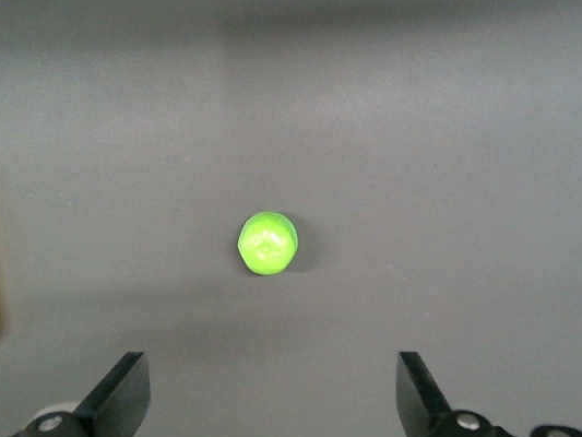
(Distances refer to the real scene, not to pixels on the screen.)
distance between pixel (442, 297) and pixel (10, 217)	600 mm
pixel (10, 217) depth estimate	568 mm
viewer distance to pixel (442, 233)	568 mm
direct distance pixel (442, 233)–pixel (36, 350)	591 mm
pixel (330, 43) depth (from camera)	533 mm
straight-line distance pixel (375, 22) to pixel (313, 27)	77 mm
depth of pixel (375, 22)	529 mm
